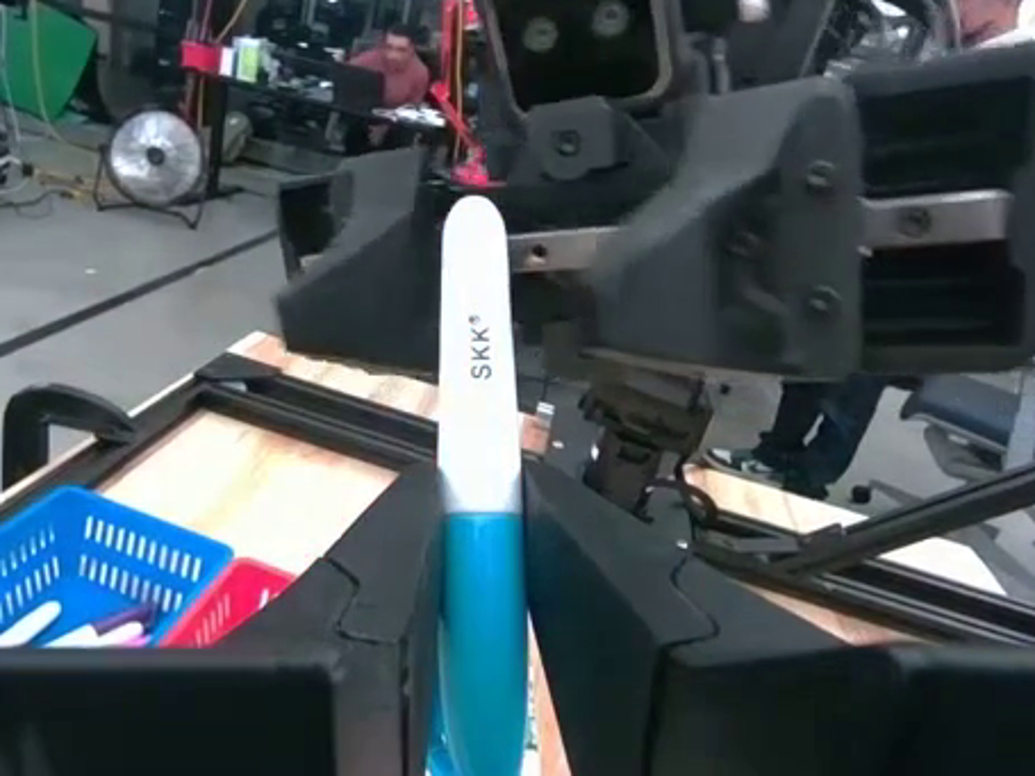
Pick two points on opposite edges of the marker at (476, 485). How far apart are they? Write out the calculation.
Actual size ≈ 1.1 cm
Endpoints: (442, 486), (519, 485)
Size in pixels = √((519 - 442)² + (486 - 485)²) = 77 px
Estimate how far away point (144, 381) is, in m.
2.447
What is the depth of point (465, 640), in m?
0.093
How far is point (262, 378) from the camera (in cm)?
68.6
